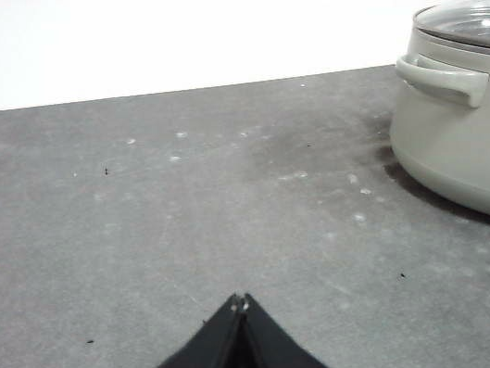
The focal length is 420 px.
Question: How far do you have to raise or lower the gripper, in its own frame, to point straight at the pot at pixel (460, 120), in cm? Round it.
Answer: Up by 3 centimetres.

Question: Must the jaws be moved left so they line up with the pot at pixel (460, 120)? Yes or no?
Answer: No.

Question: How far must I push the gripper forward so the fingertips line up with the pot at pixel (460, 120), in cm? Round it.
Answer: 21 centimetres.

